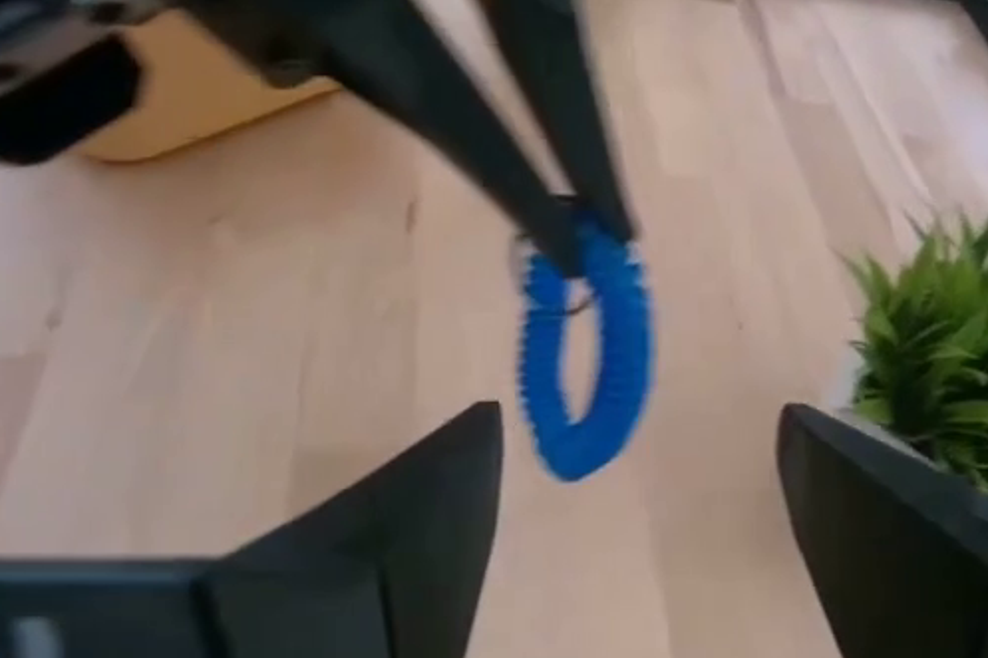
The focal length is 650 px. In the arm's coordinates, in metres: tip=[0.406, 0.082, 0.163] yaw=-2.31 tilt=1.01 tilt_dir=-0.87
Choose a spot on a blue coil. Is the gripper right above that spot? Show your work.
Blue coil: pixel (581, 446)
Spot straight below the gripper: (518, 643)
Offset right in the picture ≈ -0.006 m (as if seen from straight overhead; perspective puts the point's pixel right of the landing spot)
Offset up in the picture ≈ 0.009 m
Picture right, in the arm's axes = (cos(yaw), sin(yaw)) = (cos(-2.31), sin(-2.31)) = (-0.674, -0.739)
Picture up, in the arm's axes = (-sin(yaw), cos(yaw)) = (0.739, -0.674)
Move = offset right · picture right + offset up · picture up = -0.006 · (-0.674, -0.739) + 0.009 · (0.739, -0.674) = (0.011, -0.002) m
New position = tip + move = (0.406, 0.082) + (0.011, -0.002) = (0.417, 0.080) m
Length of the move = √(0.011² + (-0.002)²) = 0.011 m
Lined up (within 0.02 m)? 0.011 < 0.02, so yes
